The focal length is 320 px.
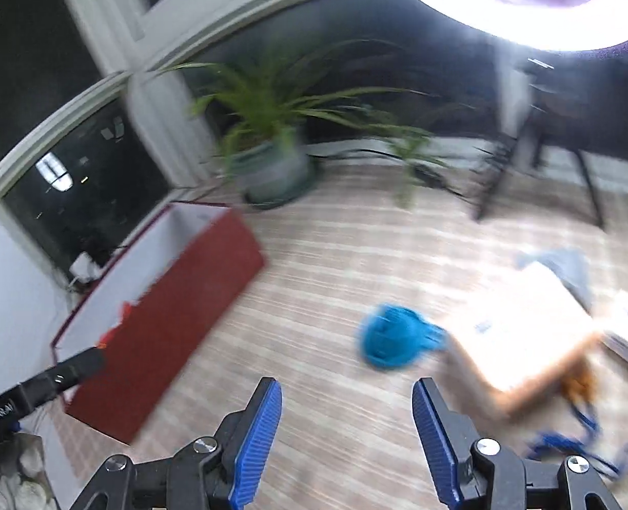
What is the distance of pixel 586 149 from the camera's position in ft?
1.090

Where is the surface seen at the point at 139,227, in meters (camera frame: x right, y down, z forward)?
(-0.427, -0.080, 0.693)

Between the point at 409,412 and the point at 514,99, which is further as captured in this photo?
the point at 514,99

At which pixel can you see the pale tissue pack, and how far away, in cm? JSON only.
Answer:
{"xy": [524, 342], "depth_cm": 18.1}

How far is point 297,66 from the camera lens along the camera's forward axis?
43.5 cm

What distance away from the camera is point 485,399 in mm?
179

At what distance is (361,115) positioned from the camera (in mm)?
443

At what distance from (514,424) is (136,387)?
37.5cm

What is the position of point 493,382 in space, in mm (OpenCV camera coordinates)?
(118, 82, 173)

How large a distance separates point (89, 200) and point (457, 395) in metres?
0.763

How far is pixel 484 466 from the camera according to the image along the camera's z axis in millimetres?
58

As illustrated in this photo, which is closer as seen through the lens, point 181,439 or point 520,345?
point 520,345

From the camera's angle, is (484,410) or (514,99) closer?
(484,410)

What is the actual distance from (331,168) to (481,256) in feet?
1.093

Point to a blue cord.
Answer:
[575,445]

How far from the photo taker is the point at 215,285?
36.4 centimetres

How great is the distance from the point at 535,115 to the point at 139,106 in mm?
759

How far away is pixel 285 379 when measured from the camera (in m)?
0.285

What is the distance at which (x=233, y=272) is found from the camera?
1.247 feet
